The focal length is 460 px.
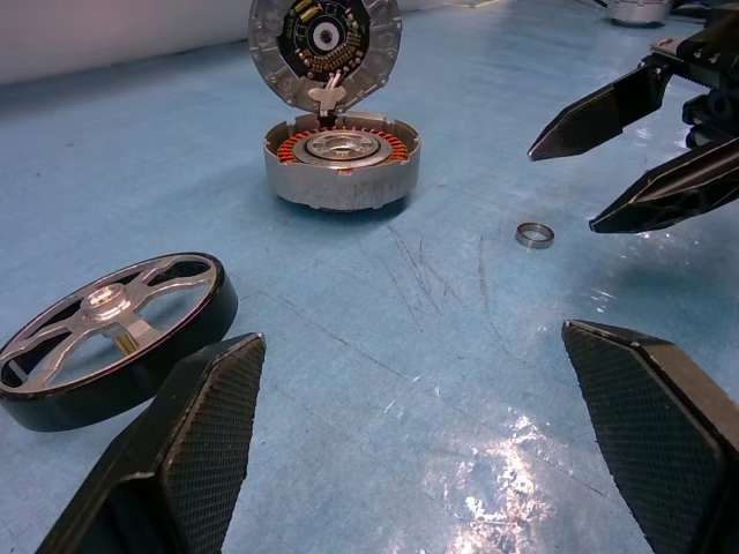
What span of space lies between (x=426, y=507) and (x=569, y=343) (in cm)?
7.5

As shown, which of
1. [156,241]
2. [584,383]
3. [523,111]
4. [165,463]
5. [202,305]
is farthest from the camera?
[523,111]

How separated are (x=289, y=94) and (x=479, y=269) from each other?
6.22 inches

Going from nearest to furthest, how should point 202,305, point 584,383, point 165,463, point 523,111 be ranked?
1. point 165,463
2. point 584,383
3. point 202,305
4. point 523,111

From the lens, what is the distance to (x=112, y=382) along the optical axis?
0.140m

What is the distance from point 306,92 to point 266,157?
53 millimetres

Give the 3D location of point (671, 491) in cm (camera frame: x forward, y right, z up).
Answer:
(6.9, 4.6, -3.2)

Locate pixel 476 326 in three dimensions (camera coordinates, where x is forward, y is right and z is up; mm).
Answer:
(207, 47, -19)

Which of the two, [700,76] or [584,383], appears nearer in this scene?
[584,383]

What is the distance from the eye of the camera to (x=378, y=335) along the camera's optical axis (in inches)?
7.92

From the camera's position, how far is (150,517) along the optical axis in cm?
6.2

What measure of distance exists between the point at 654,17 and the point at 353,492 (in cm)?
95.9

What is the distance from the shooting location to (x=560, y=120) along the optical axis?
0.244 meters

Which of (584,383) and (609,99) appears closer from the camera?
(584,383)

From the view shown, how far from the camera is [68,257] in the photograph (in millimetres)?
241

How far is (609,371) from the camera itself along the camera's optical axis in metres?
0.088

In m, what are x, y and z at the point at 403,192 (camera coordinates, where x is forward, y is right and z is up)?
(0.273, 0.019, 0.055)

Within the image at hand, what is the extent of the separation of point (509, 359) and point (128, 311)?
15.2 centimetres

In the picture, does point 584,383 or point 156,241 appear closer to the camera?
point 584,383

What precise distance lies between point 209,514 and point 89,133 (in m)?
0.406

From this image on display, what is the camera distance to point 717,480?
2.37 inches

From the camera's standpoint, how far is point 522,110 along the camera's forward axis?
43.2 centimetres

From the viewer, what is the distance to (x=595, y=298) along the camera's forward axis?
222 mm
